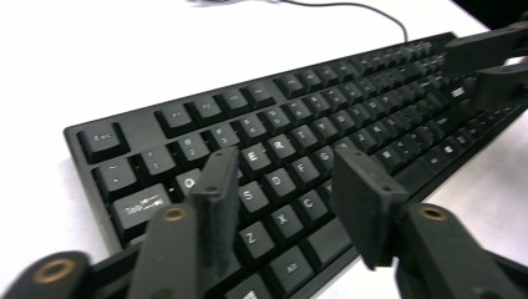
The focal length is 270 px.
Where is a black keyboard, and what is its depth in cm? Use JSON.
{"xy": [372, 101], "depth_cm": 20.9}
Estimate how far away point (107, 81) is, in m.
0.174
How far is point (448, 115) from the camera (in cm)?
23.4
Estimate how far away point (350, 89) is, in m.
0.208
